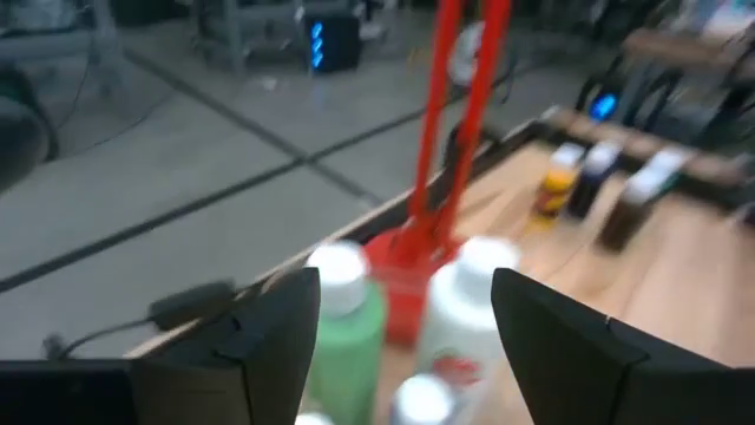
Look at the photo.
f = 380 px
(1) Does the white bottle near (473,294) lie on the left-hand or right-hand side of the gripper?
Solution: right
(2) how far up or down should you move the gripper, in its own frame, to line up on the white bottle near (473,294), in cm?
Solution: down by 4.7cm
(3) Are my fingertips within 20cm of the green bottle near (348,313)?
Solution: yes
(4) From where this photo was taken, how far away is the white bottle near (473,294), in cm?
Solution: roughly 19.1cm
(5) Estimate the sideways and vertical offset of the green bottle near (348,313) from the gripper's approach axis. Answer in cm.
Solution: left by 2.5cm, down by 5.0cm
